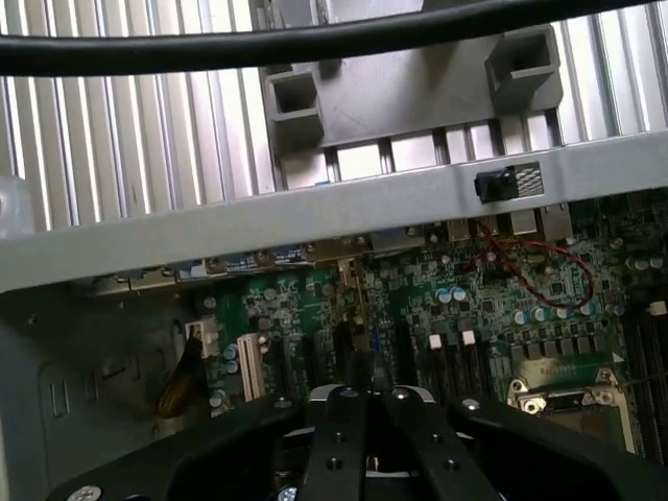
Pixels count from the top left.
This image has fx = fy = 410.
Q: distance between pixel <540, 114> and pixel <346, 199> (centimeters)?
about 23.6 cm
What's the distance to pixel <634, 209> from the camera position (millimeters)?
about 254 mm
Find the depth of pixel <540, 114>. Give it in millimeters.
about 291 mm
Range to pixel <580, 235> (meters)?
about 0.265 m
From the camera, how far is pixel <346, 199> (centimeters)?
about 12.4 cm
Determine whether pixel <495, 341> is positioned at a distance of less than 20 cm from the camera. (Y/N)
N
